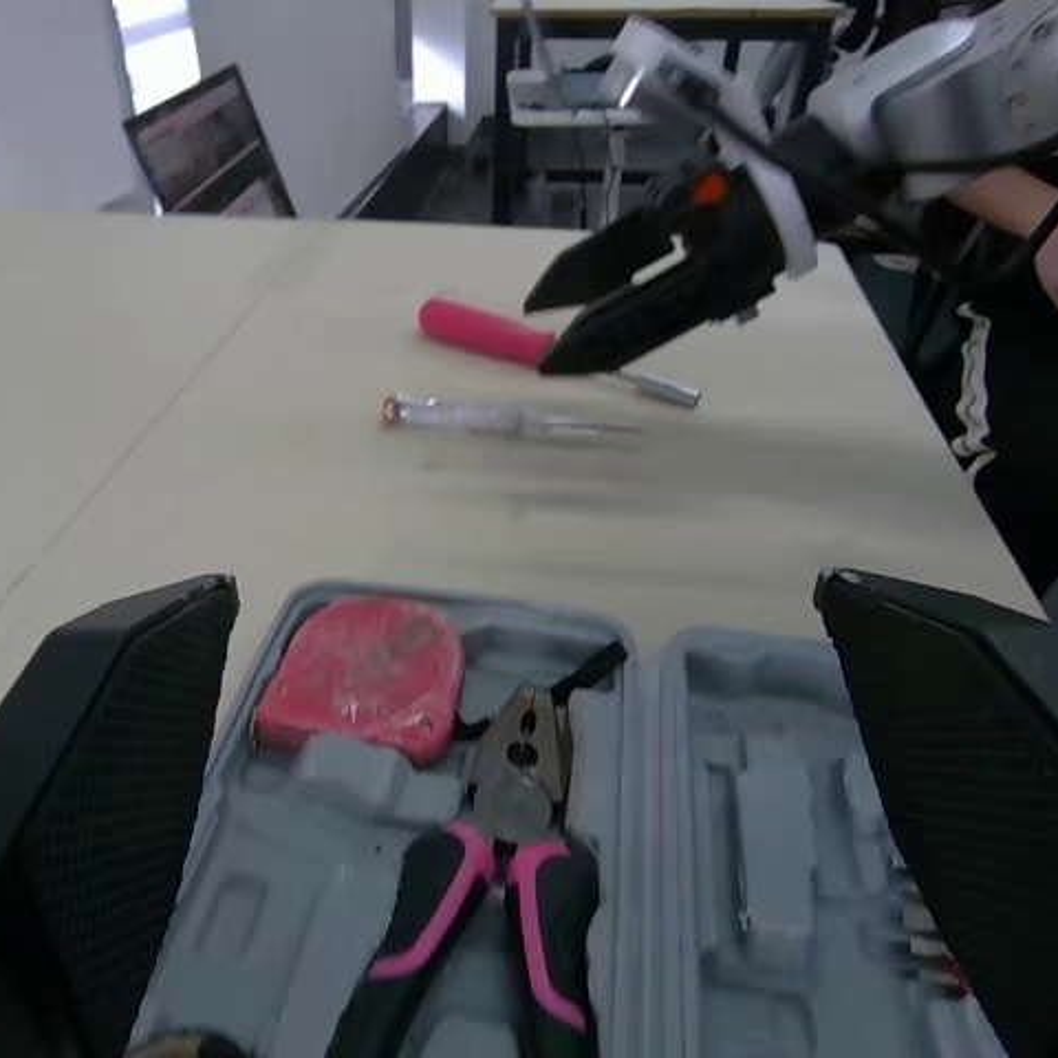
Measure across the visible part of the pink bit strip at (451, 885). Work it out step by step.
Real span ≈ 4.2 cm
Opposite edges: (402, 975), (479, 837)
Apparent span = √((479 − 402)² + (975 − 837)²) = 158 px
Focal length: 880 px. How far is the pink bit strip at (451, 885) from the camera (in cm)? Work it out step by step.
Distance from the camera = focal length × real span ÷ apparent span = 880 × 4.2 ÷ 158 = 23.4 cm
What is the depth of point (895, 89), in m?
0.30
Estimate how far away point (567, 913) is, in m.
0.23
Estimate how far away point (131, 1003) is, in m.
0.07
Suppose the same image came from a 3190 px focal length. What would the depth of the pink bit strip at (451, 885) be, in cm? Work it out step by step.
Distance from the camera = focal length × real span ÷ apparent span = 3190 × 4.2 ÷ 158 = 84.8 cm
